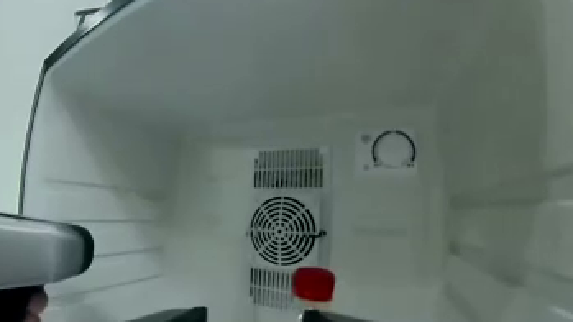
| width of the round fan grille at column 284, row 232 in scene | 8 cm |
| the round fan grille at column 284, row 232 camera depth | 28 cm |
